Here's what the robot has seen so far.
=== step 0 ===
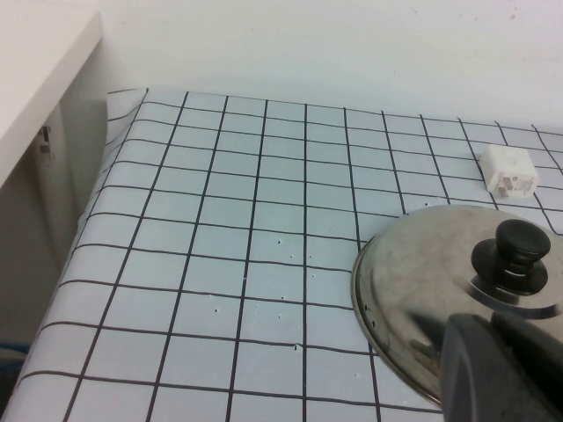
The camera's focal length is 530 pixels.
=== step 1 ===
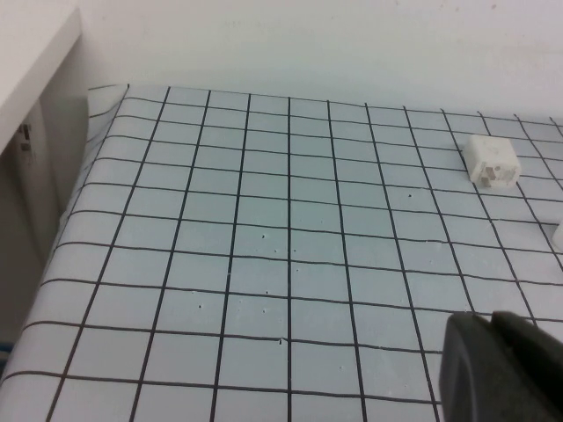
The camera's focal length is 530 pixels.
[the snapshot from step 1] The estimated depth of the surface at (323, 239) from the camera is 452 millimeters.
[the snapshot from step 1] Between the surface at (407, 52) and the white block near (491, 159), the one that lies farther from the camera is the surface at (407, 52).
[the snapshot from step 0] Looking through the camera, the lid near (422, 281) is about 386 millimeters away.
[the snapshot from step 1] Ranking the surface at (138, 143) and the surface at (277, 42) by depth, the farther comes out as the surface at (277, 42).
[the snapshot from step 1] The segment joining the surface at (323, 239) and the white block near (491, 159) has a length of 206 millimeters.
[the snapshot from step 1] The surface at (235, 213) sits 467 millimeters from the camera.
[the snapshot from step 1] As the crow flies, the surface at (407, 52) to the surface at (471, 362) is 591 millimeters.
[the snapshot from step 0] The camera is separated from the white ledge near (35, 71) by 498 millimeters.
